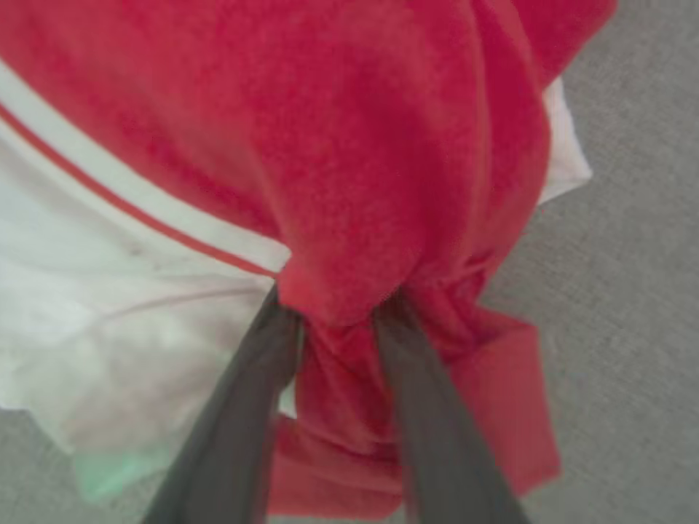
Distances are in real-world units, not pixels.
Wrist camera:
Between the spot at pixel (677, 175) and the spot at pixel (547, 339), the distance is 6.4 cm.
In this image, the depth of the spot at pixel (628, 415) is roughly 10.8 cm.
Taking depth into account, the spot at pixel (584, 423) and the spot at pixel (628, 415) are 1.4 cm apart.
The range from the camera to the spot at pixel (677, 175) is 10.3 cm.
The spot at pixel (587, 128) is at a depth of 10.3 cm.
